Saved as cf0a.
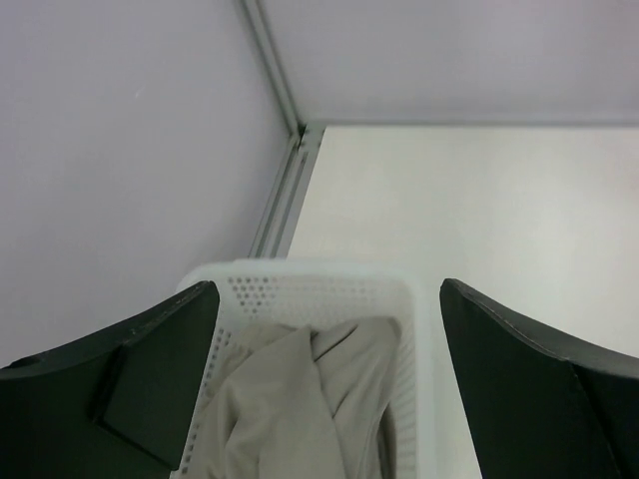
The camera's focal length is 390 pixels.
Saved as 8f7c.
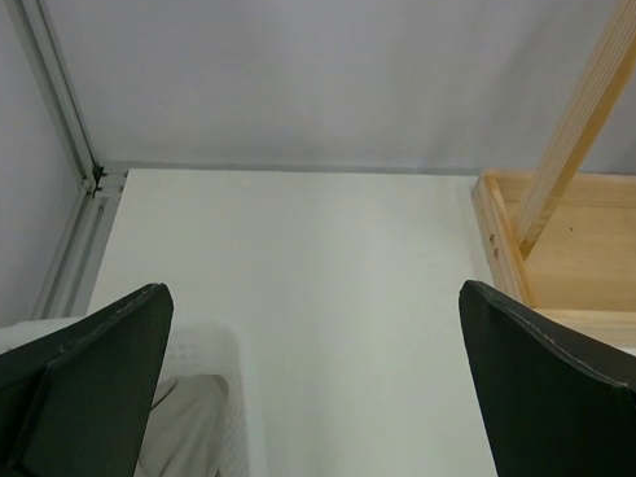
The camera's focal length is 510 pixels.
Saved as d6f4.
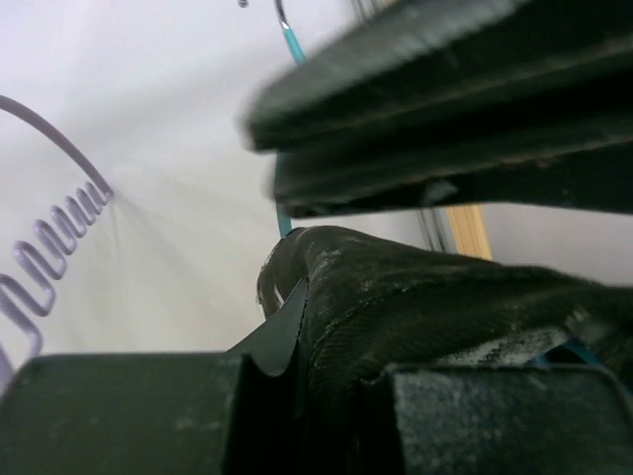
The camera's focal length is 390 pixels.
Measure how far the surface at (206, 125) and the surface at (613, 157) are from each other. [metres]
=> 0.541
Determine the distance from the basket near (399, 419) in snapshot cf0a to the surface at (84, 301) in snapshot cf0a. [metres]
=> 0.296
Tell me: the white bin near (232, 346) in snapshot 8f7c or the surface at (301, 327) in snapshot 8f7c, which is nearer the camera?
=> white bin near (232, 346) in snapshot 8f7c
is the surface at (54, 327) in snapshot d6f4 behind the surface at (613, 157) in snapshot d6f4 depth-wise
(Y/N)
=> Y
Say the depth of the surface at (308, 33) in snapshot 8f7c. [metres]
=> 0.605
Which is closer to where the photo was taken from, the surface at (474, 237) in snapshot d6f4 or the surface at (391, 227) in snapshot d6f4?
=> surface at (474, 237) in snapshot d6f4
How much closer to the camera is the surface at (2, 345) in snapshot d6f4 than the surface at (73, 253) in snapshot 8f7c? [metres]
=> 0.178
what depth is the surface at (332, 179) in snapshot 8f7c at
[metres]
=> 0.726
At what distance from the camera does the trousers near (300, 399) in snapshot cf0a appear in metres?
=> 0.333
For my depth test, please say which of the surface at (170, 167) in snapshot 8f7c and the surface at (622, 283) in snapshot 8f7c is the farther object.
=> surface at (170, 167) in snapshot 8f7c
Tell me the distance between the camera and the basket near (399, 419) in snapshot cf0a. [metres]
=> 0.345
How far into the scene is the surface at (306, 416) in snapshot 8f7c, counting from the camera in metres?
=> 0.503
